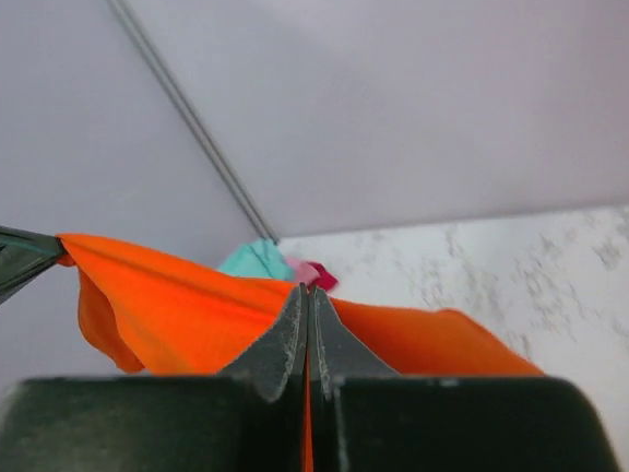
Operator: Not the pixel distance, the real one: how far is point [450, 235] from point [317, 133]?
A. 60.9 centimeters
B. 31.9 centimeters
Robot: B.
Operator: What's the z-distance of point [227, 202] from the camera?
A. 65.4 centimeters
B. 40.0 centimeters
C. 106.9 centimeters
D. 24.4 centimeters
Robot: C.
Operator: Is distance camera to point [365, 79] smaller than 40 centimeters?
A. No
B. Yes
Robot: A.
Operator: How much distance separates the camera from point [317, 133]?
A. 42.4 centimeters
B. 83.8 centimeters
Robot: B.
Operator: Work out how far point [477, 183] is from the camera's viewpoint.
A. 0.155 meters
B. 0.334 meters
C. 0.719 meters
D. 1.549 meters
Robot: C.
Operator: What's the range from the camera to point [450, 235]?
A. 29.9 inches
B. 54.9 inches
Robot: A.
